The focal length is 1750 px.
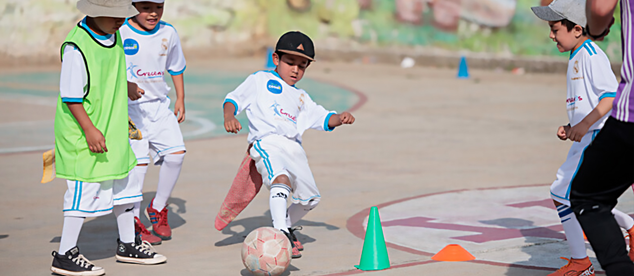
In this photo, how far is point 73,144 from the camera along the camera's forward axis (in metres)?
11.2

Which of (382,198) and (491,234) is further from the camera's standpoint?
(382,198)

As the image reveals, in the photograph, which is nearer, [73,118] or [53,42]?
[73,118]

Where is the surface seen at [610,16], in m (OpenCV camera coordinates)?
(1.42, -0.59, 8.48)

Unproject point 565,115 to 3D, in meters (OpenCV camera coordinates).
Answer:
(3.99, -0.36, 28.16)

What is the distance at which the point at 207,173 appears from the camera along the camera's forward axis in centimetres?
1912

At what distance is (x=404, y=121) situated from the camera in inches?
1080

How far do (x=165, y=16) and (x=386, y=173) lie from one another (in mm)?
34390

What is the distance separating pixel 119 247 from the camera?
12.1 metres

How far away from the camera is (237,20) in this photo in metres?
56.1

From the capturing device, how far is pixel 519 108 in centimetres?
3031

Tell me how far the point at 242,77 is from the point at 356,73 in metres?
3.59

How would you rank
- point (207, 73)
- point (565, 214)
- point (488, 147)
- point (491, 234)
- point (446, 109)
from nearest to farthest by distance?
1. point (565, 214)
2. point (491, 234)
3. point (488, 147)
4. point (446, 109)
5. point (207, 73)

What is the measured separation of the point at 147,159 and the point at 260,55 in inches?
1697

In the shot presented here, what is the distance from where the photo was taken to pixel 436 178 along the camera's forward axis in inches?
727

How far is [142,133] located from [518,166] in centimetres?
705

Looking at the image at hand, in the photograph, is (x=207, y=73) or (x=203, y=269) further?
(x=207, y=73)

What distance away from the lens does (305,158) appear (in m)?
12.7

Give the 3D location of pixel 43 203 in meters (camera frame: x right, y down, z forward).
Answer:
(-2.51, 0.60, 16.08)

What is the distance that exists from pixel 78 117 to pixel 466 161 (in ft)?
32.6

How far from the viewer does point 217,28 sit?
55.3m

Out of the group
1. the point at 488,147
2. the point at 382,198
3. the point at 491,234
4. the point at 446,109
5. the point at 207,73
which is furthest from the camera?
the point at 207,73

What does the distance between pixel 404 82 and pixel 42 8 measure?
1428cm
